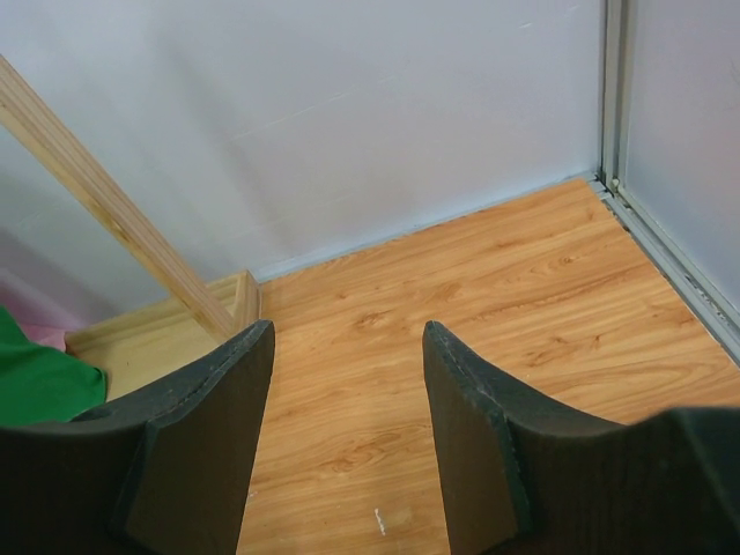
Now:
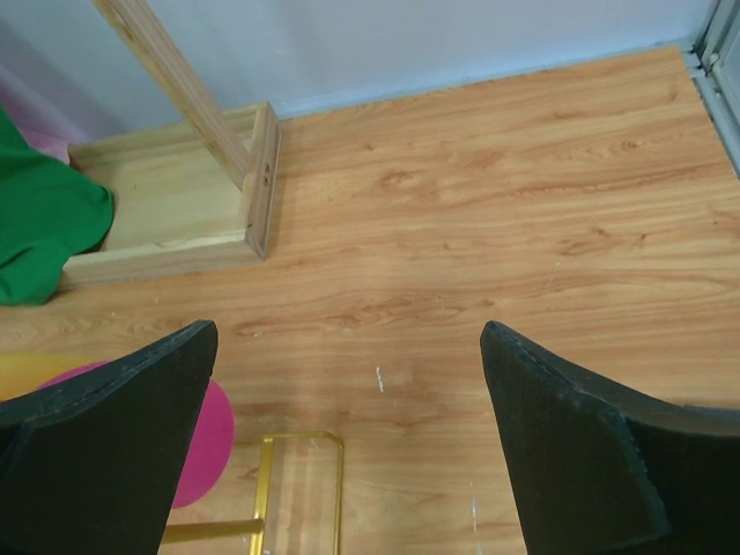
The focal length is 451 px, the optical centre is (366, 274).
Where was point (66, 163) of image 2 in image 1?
[62, 350]
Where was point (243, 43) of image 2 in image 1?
[222, 225]
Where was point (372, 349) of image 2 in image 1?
[369, 491]
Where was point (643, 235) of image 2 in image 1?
[597, 336]
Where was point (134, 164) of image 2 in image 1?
[127, 342]
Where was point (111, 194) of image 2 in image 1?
[105, 374]
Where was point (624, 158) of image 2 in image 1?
[564, 272]
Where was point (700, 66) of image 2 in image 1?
[606, 190]
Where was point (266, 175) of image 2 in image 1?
hidden
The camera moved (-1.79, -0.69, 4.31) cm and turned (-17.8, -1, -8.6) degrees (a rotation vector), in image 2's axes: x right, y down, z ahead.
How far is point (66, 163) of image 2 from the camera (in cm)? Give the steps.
Same point in image 1: (62, 350)
Lens distortion: small
Corrected for the turn = (62, 350) rotated by (17.8, 1, 8.6) degrees = (72, 163)
Parallax in x = 72 - 66 = 6 px, too small to triangulate
Depth by eye ~ 69.8 cm
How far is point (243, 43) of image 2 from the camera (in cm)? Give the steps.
Same point in image 1: (222, 225)
Lens distortion: small
Corrected for the turn = (222, 225) rotated by (17.8, 1, 8.6) degrees = (238, 51)
Parallax in y = 51 - 43 = 8 px, too small to triangulate
Depth by eye ~ 60.8 cm
